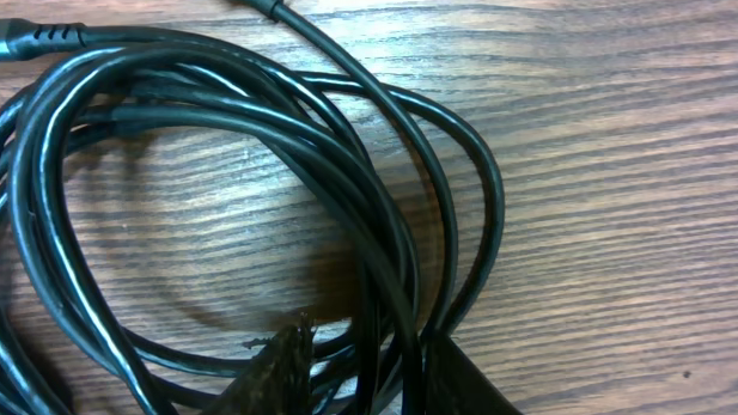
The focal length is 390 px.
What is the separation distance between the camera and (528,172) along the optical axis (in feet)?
0.37

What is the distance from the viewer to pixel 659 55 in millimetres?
110

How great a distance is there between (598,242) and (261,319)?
0.344ft

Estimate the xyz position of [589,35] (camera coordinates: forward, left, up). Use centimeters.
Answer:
(10.9, -6.3, 4.9)

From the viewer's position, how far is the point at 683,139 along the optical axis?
0.372 ft

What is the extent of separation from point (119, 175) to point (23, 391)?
2.44 inches

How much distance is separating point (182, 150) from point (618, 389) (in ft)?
0.50

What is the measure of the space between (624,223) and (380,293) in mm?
77

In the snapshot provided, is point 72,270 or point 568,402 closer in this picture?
point 72,270

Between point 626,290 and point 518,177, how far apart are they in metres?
0.05

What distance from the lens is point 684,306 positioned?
120 millimetres

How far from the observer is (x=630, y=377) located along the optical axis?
0.12m

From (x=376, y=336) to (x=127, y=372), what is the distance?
0.06 meters

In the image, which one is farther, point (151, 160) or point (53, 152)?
point (151, 160)

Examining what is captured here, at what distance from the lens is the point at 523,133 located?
112 millimetres

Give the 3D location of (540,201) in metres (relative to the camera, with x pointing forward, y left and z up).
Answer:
(0.115, -0.051, 0.002)

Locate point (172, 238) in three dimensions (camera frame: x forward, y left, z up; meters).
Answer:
(0.114, 0.058, -0.009)

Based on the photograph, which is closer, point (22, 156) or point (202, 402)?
point (22, 156)

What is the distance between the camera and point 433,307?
116mm

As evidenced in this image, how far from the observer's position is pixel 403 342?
92mm

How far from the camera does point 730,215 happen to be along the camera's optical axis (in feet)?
0.38
